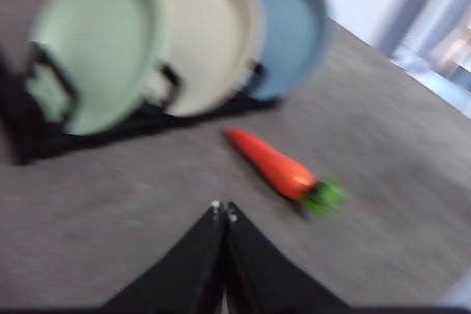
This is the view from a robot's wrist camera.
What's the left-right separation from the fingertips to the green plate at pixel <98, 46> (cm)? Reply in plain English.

Roughly 14.3 centimeters to the left for the green plate at pixel <98, 46>.

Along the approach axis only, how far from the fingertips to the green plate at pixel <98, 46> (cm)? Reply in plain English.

It's 41.9 centimeters.

